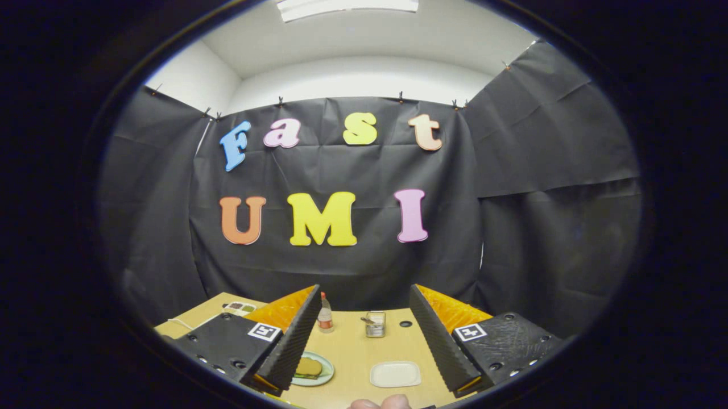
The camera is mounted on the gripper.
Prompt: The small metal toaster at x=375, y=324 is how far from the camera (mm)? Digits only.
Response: 555

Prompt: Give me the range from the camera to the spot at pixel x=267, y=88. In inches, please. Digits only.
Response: 39.3

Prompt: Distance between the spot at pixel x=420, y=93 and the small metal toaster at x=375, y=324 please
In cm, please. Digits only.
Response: 155.6

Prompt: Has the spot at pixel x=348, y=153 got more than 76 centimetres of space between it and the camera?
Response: yes

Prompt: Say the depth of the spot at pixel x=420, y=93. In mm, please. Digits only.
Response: 1023

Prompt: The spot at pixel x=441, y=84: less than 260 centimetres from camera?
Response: yes

